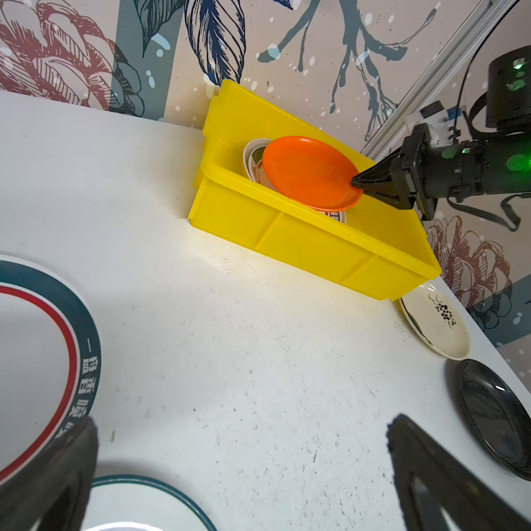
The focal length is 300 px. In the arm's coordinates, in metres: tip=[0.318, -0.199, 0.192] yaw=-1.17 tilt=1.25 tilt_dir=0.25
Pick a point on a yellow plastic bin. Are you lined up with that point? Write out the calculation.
Yellow plastic bin: pixel (375, 255)
Where the gripper would land if lowered vertically: (135, 500)
Error right in the image ≈ 0.246 m
Error up in the image ≈ 0.249 m
Image right, in the arm's axes = (cos(yaw), sin(yaw)) = (cos(-1.17), sin(-1.17)) = (0.390, -0.921)
Image up, in the arm's axes = (-sin(yaw), cos(yaw)) = (0.921, 0.390)
Move = error right · image right + error up · image up = 0.246 · (0.390, -0.921) + 0.249 · (0.921, 0.390) = (0.325, -0.129) m
Goal = tip + move = (0.318, -0.199) + (0.325, -0.129) = (0.643, -0.328) m
Length of the move = √(0.325² + (-0.129)²) = 0.350 m
Lined up (within 0.02 m)? 0.350 ≥ 0.02, so no
